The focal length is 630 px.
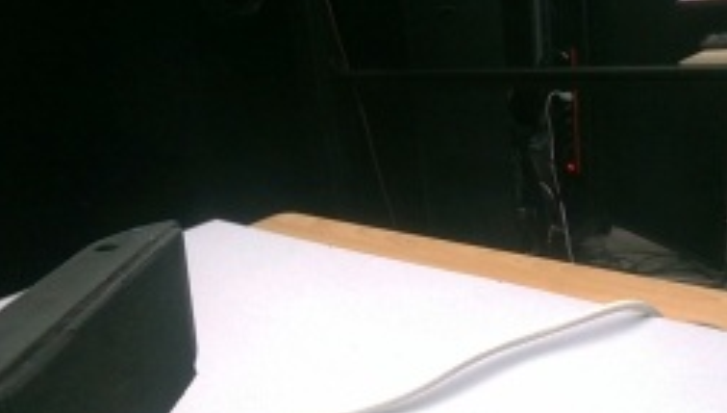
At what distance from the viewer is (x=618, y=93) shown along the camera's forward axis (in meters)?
1.970

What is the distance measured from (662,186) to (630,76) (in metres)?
0.963

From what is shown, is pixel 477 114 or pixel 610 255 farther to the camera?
pixel 610 255

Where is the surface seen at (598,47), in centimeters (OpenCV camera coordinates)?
(79.4, -53.6, 204.4)

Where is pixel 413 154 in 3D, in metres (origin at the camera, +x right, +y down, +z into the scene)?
(0.147, -0.147, 1.774)

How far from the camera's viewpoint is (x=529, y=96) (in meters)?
1.976

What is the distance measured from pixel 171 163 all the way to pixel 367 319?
1013 millimetres

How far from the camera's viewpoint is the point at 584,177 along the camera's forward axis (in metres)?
2.178

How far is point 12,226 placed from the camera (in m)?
1.177

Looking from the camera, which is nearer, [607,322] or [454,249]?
[607,322]

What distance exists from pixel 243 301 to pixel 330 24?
1.177 m

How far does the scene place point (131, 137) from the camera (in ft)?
4.328

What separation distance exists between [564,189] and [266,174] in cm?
110.5

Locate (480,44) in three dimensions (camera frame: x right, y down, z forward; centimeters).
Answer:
(31.6, -43.5, 166.2)

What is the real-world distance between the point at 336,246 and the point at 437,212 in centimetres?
116.4

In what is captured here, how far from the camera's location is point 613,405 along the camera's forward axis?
1.120 ft

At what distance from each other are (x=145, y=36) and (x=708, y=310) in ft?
3.970

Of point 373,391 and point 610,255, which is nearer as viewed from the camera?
point 373,391

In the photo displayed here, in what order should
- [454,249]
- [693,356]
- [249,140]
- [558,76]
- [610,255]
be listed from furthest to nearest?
[610,255] → [249,140] → [558,76] → [454,249] → [693,356]

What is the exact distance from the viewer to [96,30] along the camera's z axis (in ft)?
4.135

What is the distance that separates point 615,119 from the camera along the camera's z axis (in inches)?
78.75

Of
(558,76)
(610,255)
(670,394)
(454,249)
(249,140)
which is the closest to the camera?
(670,394)

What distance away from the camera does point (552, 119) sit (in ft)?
6.734
